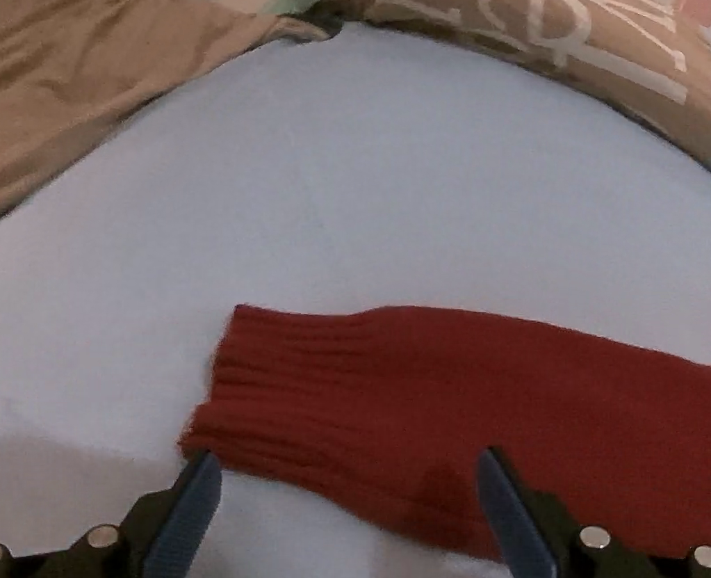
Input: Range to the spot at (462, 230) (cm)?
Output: 22.9cm, roughly.
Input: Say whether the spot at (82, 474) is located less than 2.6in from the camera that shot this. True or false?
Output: false
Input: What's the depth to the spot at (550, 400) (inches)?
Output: 6.1in from the camera.
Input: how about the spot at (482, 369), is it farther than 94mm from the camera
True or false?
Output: true
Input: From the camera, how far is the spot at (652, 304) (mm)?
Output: About 213mm.
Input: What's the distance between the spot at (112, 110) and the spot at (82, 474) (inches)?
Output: That's roughly 10.8in.
